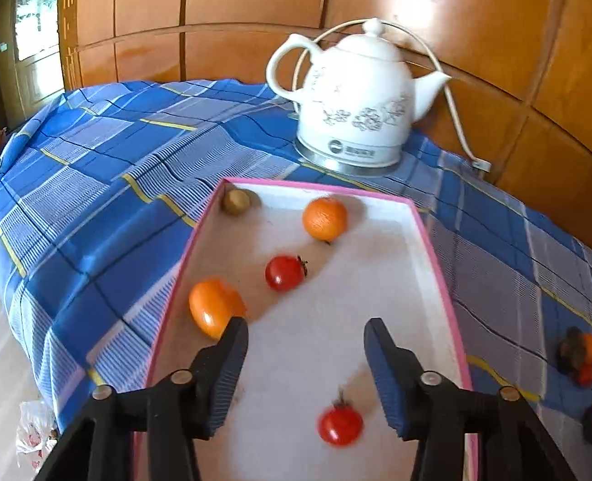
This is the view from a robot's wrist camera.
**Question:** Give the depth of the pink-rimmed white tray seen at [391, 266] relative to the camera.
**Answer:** 233 millimeters

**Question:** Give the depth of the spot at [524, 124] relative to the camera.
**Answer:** 331 millimeters

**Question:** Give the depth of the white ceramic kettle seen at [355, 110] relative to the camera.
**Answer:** 285 millimeters

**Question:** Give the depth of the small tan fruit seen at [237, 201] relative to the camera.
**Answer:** 248 millimeters

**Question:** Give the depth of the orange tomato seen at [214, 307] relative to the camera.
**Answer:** 159 millimeters

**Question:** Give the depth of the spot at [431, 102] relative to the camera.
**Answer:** 304 millimeters

